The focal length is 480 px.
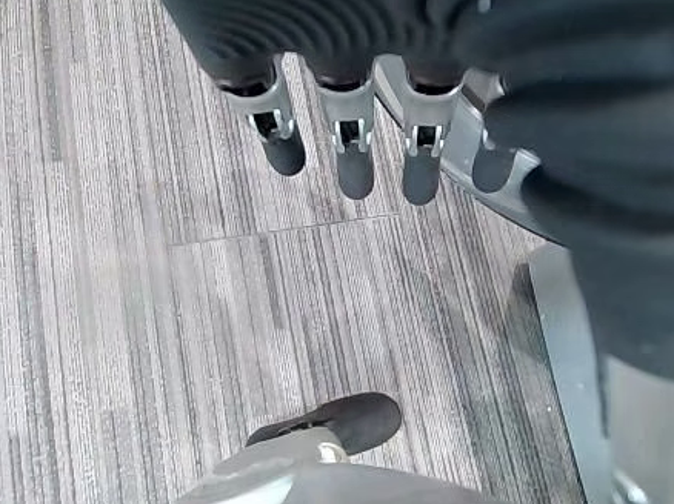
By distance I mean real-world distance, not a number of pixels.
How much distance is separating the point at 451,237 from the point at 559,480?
0.34 meters

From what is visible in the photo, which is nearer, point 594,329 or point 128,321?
point 594,329

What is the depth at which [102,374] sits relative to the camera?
56.4 centimetres

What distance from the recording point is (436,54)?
0.222 feet

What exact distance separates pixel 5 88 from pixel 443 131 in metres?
0.65

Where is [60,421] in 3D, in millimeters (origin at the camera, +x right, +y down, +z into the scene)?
(-287, 180, 551)

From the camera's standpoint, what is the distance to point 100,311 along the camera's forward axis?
577 millimetres

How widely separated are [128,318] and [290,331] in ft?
0.58

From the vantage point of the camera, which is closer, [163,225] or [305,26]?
[305,26]

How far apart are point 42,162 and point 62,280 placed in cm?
14.2

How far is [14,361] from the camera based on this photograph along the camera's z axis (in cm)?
56.0

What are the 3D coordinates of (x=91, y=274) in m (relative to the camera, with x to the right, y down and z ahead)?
(-0.272, 0.026, 0.585)

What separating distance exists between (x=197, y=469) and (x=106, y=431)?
0.341ft

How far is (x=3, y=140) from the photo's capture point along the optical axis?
0.61 m

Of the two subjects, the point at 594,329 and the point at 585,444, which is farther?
the point at 585,444

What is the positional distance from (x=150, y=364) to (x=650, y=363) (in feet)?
1.89

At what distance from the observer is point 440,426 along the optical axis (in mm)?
579

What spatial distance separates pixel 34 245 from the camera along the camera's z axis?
0.59 meters

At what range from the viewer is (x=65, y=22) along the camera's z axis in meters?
0.65

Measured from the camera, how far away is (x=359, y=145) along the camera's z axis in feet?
0.59

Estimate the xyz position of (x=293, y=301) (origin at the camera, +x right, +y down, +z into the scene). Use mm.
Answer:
(-51, 62, 597)
